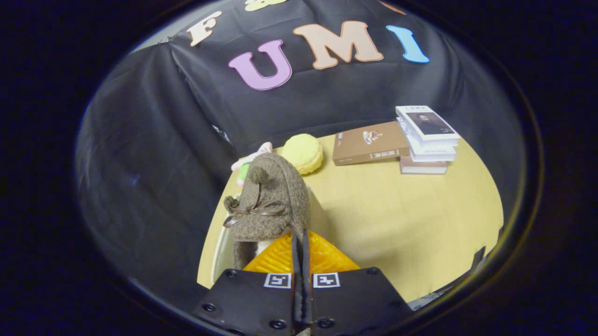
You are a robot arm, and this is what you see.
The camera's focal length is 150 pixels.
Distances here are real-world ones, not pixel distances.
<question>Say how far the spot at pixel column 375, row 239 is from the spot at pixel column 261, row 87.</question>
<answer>854 mm</answer>
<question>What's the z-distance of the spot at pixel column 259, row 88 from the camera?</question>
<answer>643 mm</answer>
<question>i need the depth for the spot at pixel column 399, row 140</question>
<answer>418 mm</answer>
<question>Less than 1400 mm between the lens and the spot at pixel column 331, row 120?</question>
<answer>Yes</answer>
